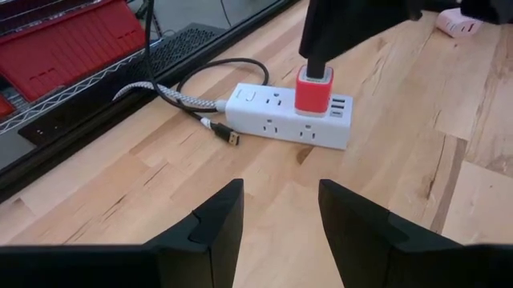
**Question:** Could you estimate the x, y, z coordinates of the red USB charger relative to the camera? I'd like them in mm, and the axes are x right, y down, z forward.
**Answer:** (50, -50, 232)

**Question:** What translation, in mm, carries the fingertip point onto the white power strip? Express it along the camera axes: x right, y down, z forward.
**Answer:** (14, -49, 154)

